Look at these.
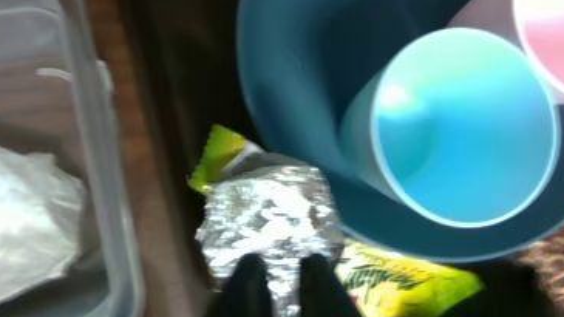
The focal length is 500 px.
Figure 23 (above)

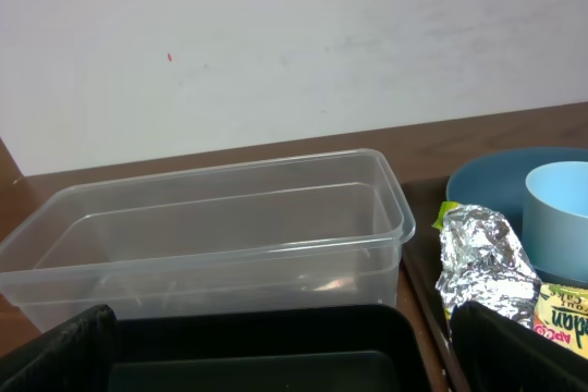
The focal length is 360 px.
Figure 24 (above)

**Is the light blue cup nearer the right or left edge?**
Right

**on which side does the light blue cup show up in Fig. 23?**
Right

